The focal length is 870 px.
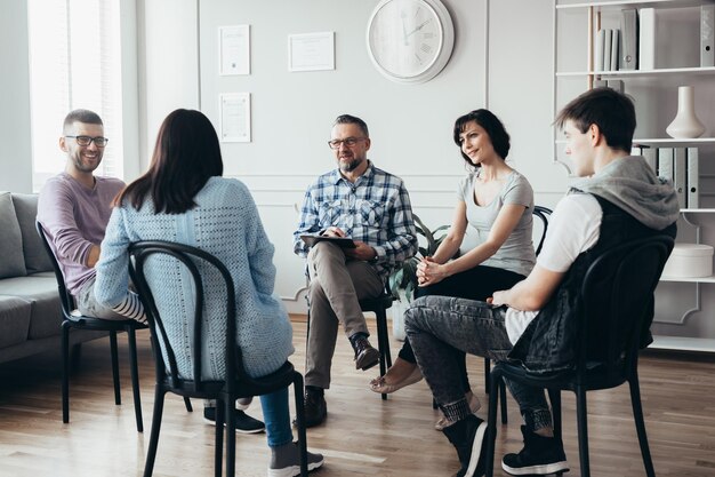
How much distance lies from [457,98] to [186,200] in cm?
324

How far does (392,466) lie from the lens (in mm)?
2838

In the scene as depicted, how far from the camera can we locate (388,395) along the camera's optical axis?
148 inches

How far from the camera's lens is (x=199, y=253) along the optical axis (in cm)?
216

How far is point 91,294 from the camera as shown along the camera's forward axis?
327cm

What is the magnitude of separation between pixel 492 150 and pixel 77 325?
1712 mm

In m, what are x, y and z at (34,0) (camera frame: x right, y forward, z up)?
(-1.91, 5.16, 1.41)

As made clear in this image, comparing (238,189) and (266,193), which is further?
(266,193)

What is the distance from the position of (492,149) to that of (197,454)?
5.02 feet

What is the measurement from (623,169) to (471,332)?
0.62 metres

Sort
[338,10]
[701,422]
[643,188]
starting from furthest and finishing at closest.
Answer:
1. [338,10]
2. [701,422]
3. [643,188]

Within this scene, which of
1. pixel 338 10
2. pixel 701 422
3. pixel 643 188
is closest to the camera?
pixel 643 188

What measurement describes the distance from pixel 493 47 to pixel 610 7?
729 millimetres

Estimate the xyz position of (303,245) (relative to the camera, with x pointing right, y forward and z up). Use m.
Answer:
(-0.23, 3.62, -0.03)

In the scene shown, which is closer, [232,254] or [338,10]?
[232,254]

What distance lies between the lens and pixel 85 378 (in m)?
4.06

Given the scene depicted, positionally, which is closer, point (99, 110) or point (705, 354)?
point (705, 354)

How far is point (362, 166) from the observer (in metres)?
3.67

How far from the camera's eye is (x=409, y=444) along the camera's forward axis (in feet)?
10.1

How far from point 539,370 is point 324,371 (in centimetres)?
117

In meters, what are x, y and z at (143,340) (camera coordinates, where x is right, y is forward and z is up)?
(-1.21, 4.95, -0.58)

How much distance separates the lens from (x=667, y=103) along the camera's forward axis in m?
4.72

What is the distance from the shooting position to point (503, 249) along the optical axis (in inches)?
128
